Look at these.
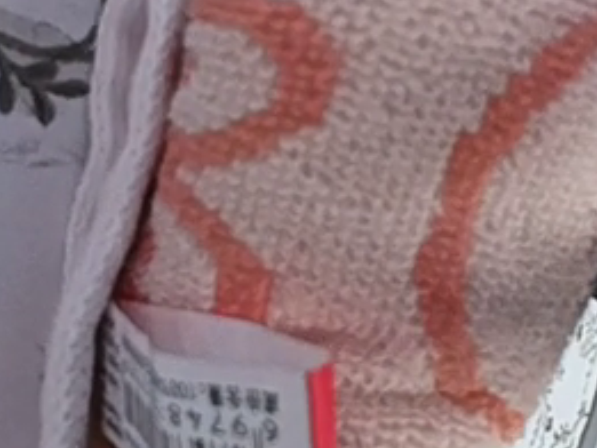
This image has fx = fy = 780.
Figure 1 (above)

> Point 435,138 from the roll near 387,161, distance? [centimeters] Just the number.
0.5
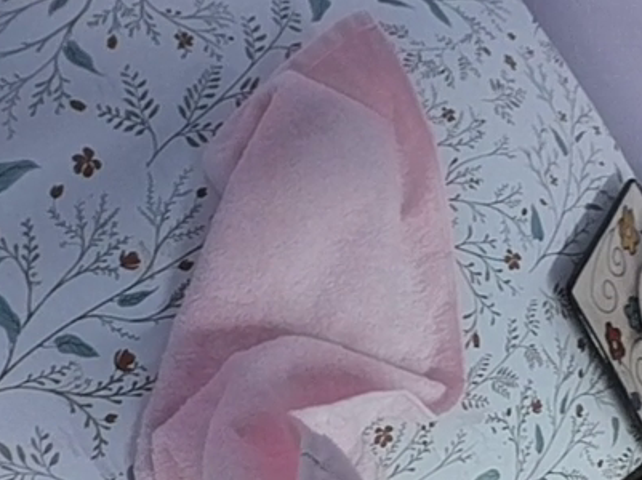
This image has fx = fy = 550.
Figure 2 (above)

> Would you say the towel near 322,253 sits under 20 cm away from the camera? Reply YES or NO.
NO
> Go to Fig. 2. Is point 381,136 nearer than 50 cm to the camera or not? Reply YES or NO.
YES
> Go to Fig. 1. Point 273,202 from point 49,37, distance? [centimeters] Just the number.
3.8
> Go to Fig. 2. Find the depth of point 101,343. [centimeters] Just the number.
26.0
